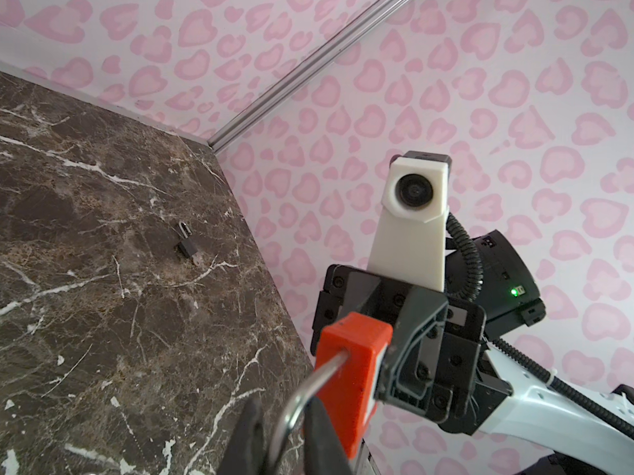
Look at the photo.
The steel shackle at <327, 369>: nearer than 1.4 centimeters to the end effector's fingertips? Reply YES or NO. NO
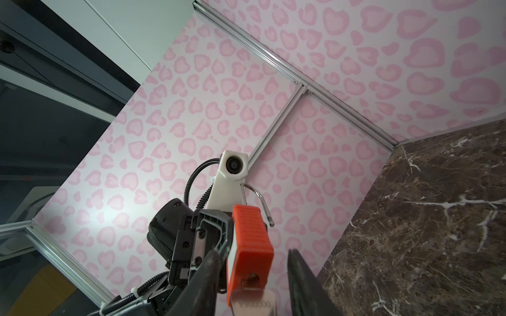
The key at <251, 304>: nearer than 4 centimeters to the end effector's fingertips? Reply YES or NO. YES
